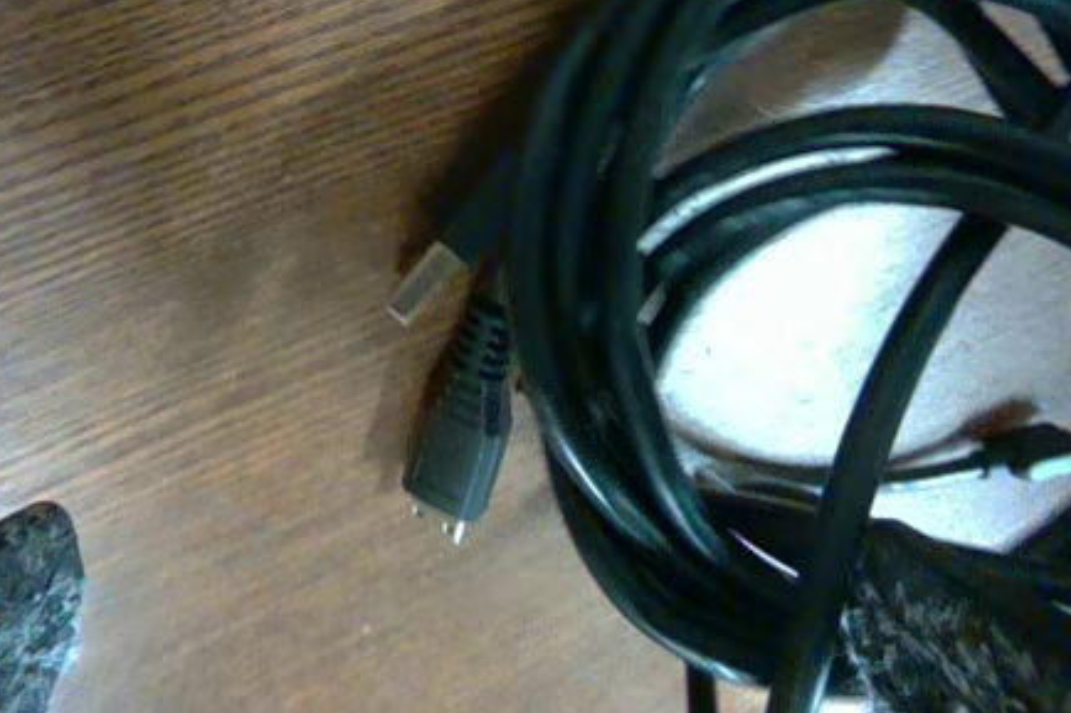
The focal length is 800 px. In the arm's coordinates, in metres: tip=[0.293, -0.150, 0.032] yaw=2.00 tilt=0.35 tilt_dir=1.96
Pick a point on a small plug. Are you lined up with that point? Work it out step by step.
Small plug: pixel (460, 447)
Spot straight below the gripper: (379, 355)
Offset right in the image ≈ 0.010 m
Offset up in the image ≈ -0.014 m
Image right, in the arm's axes = (cos(yaw), sin(yaw)) = (cos(2.00), sin(2.00)) = (-0.416, 0.909)
Image up, in the arm's axes = (-sin(yaw), cos(yaw)) = (-0.909, -0.416)
Move = offset right × image right + offset up × image up = 0.010 × (-0.416, 0.909) + (-0.014) × (-0.909, -0.416) = (0.009, 0.015) m
New position = tip + move = (0.293, -0.150) + (0.009, 0.015) = (0.302, -0.135) m
Distance to move = √(0.009² + 0.015²) = 0.017 m
Lined up (within 0.02 m)? 0.017 < 0.02, so yes
